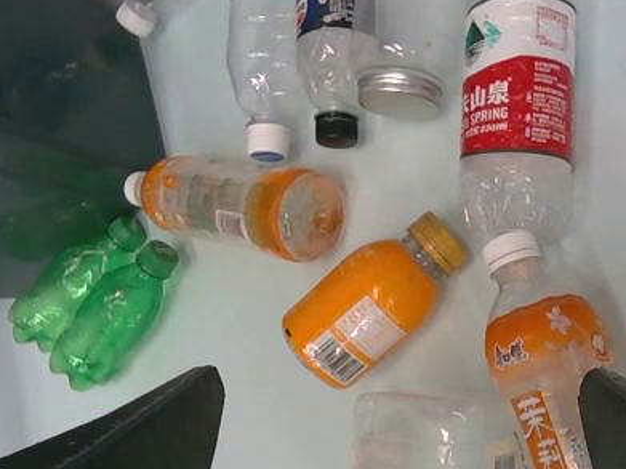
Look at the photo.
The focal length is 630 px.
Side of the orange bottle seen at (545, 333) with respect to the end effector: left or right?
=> right
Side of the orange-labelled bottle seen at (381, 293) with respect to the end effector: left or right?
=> left
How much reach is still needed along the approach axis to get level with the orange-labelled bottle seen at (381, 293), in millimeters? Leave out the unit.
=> 154
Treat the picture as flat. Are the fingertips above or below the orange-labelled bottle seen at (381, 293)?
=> below
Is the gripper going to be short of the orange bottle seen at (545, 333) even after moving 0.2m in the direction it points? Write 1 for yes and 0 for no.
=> 0
